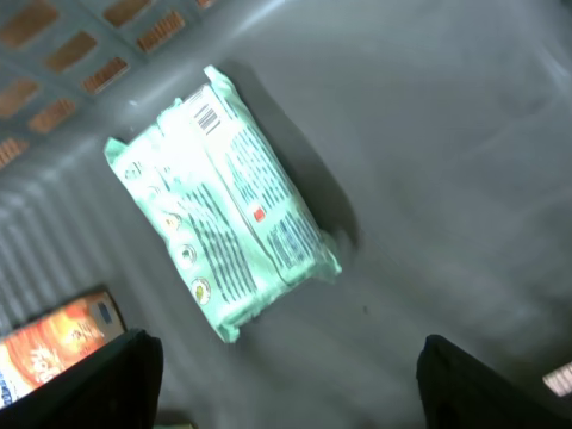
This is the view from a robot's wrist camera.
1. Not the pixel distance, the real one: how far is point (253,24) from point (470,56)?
4.5 in
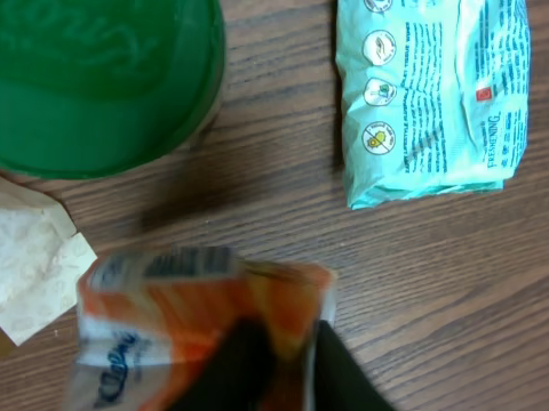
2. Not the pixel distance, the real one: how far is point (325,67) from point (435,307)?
5.4 in
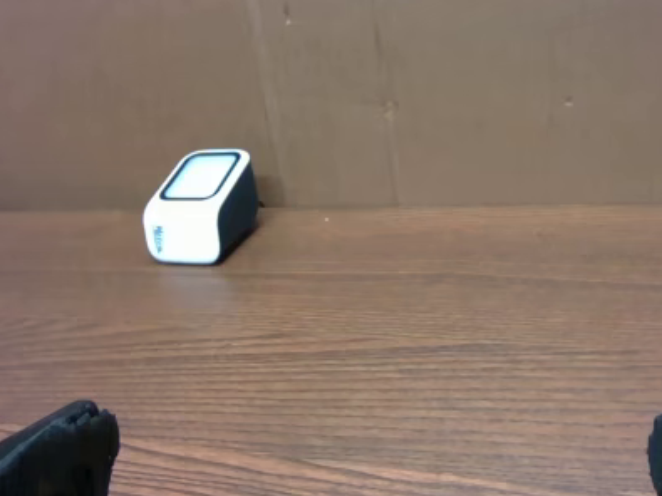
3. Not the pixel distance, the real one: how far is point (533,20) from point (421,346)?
13.4 in
